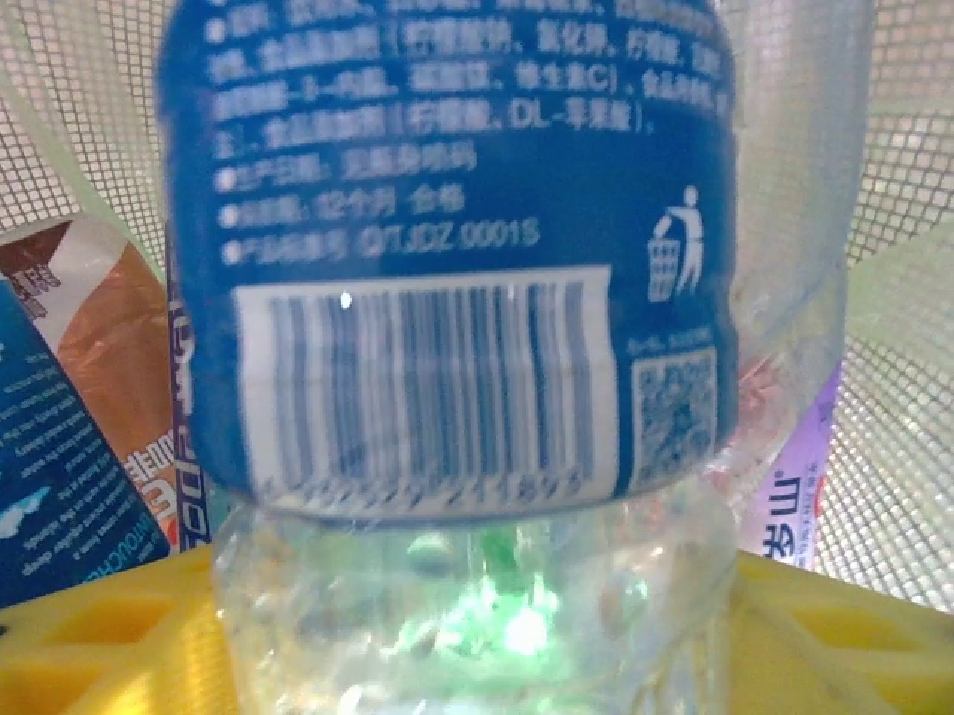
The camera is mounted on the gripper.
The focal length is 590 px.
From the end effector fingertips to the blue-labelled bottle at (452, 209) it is 2.3 in.
